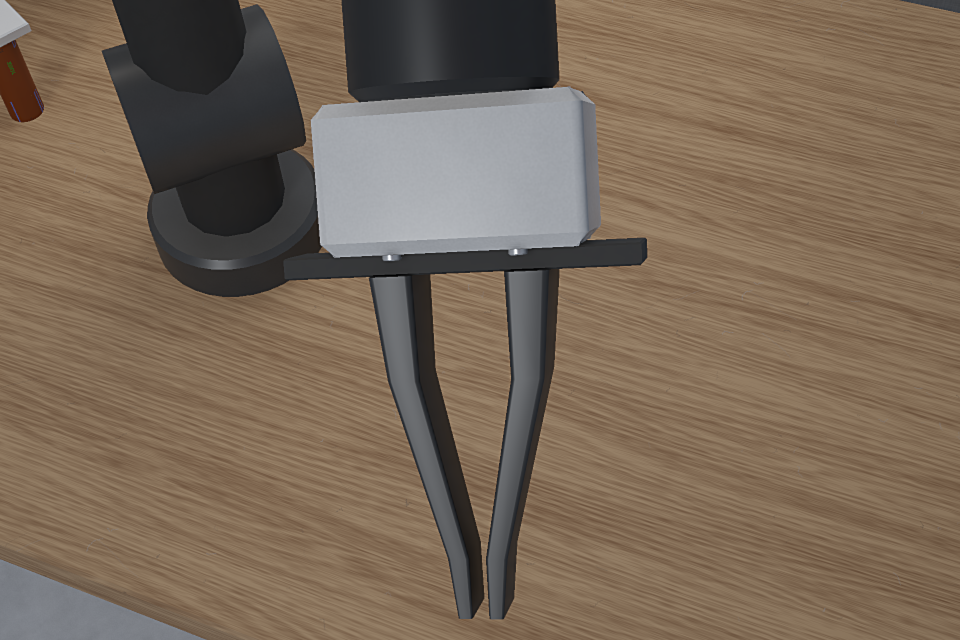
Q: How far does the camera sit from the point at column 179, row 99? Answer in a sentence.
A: The point at column 179, row 99 is at a depth of 66.0 centimetres.
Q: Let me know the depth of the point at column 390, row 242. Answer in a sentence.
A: The depth of the point at column 390, row 242 is 32.4 centimetres.
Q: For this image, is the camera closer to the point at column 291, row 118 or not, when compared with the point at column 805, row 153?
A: yes
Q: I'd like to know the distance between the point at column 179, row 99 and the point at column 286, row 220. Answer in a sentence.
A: The point at column 286, row 220 lies at a distance from the point at column 179, row 99 of about 12.0 centimetres.
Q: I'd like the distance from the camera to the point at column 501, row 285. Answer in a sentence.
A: The camera's distance to the point at column 501, row 285 comes out to 76.7 centimetres.
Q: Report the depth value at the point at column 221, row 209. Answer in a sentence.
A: From the lens, the point at column 221, row 209 is about 73.2 centimetres away.
